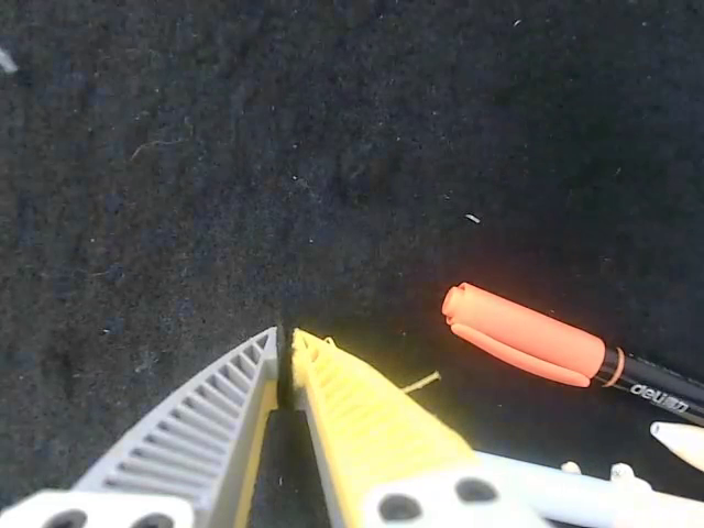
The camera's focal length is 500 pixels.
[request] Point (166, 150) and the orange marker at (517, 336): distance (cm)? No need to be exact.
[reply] around 11 cm
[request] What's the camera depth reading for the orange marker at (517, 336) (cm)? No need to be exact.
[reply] around 13 cm
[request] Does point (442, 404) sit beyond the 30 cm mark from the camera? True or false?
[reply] false
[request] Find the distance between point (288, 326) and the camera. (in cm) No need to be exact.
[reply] around 14 cm
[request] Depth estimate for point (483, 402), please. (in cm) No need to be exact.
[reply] around 14 cm
